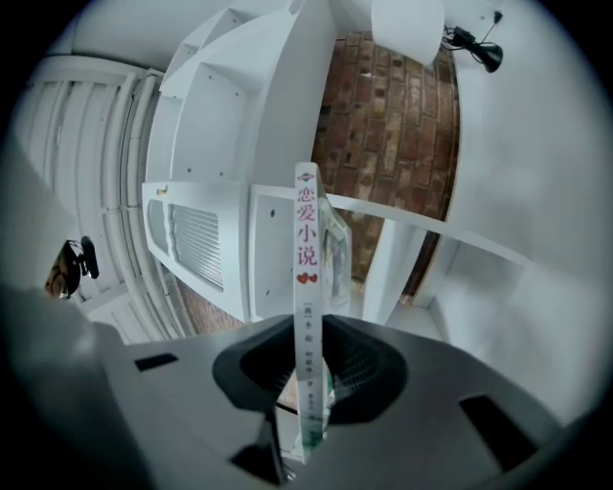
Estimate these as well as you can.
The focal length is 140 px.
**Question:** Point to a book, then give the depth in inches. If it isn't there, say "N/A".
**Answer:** (x=306, y=273), 3.5 inches

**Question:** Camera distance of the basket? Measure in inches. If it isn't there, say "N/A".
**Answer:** N/A

